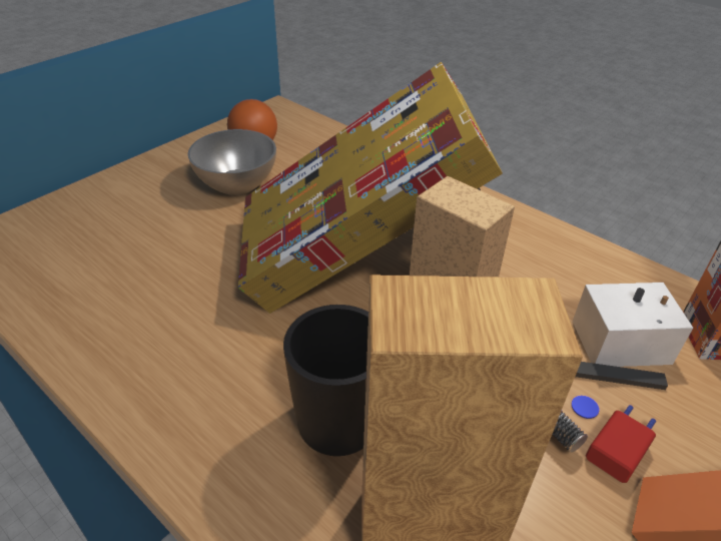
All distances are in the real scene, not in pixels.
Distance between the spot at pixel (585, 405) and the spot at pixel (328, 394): 9.3 inches
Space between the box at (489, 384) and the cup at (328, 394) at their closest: 1.1 inches
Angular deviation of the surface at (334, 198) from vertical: 54 degrees
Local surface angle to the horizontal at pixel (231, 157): 52 degrees
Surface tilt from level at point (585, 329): 90 degrees
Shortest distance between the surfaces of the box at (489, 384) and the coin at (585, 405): 4.5 inches
